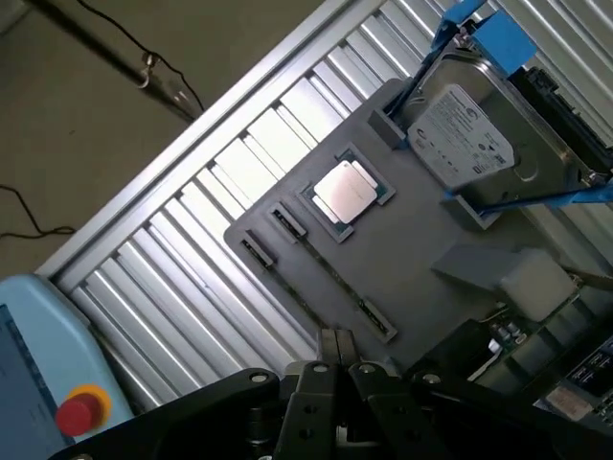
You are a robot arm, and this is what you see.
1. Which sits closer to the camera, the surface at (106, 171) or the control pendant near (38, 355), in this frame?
The control pendant near (38, 355).
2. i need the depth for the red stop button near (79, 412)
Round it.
Roughly 0.29 metres.
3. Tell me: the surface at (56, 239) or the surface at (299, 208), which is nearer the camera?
The surface at (299, 208).
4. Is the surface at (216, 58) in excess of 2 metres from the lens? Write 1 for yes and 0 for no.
0
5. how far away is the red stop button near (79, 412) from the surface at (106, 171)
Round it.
Roughly 1.14 metres.
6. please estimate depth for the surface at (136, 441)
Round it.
Roughly 0.08 metres.
